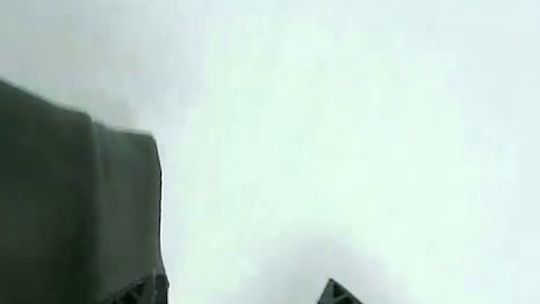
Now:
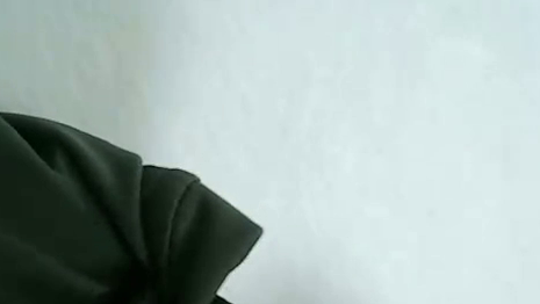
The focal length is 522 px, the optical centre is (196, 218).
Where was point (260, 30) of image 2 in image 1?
[292, 45]
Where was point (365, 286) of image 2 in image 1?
[385, 254]
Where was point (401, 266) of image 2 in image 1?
[412, 237]
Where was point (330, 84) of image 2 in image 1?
[346, 87]
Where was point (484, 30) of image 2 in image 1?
[453, 50]
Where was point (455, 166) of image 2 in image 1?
[444, 153]
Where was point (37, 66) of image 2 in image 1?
[122, 68]
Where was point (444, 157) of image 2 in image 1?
[435, 146]
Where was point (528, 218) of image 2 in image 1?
[503, 196]
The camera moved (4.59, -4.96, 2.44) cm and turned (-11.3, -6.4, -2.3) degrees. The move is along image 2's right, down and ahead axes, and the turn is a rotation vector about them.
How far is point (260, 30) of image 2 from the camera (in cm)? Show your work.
In image 1: (292, 45)
Lens distortion: small
With the camera's turn undone = (292, 45) rotated by (11.3, 6.4, 2.3) degrees = (376, -81)
Shift in x = 376 - 260 = 116 px
Pixels from centre = 376 - 196 = 180 px
Depth = (focal length × move right - pixels from centre × move ahead) / shift = (522 × 4.59 - 180 × 2.44) / 116 = (2395.98 - 439.2) / 116 = 1956.78 / 116 = 16.9 cm
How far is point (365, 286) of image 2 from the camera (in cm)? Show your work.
In image 1: (385, 254)
Lens distortion: small
With the camera's turn undone = (385, 254) rotated by (11.3, 6.4, 2.3) degrees = (456, 159)
Shift in y = 159 - 286 = -127 px
Pixels from centre = 159 - 218 = -59 px
Depth = (focal length × move down - pixels from centre × move ahead) / shift = (522 × (-4.96) - (-59) × 2.44) / (-127) = (-2589.12 - (-143.96)) / (-127) = -2445.16 / (-127) = 19.3 cm
